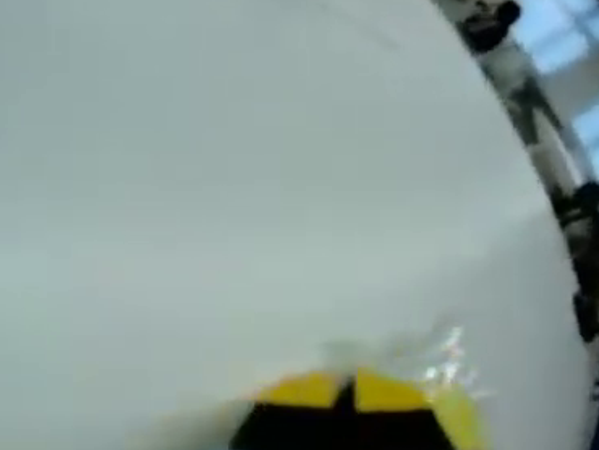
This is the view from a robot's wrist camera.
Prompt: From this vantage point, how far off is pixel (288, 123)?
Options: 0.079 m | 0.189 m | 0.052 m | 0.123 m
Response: 0.189 m

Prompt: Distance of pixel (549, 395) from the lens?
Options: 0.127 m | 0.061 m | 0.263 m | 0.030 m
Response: 0.263 m

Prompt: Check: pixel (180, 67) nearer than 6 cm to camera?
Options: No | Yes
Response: No

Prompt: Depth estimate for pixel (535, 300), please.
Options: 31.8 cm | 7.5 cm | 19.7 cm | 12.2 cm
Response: 31.8 cm

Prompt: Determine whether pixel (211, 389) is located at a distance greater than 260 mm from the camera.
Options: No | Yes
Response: No

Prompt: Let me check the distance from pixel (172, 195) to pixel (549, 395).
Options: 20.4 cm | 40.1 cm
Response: 40.1 cm

